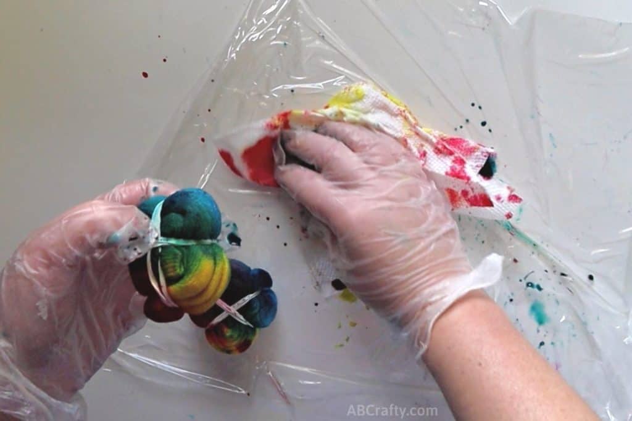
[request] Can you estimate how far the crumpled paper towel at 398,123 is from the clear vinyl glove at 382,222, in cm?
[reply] Around 10.2 centimetres, point to point.
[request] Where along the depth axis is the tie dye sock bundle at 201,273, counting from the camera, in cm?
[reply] 60.3 centimetres or so.
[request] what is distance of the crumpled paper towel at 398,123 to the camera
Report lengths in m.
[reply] It's about 0.722 metres away.
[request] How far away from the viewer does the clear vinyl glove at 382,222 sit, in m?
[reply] Somewhere near 0.669 metres.
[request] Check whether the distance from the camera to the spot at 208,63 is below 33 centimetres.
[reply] Nope
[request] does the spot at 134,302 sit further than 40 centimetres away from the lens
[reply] Yep
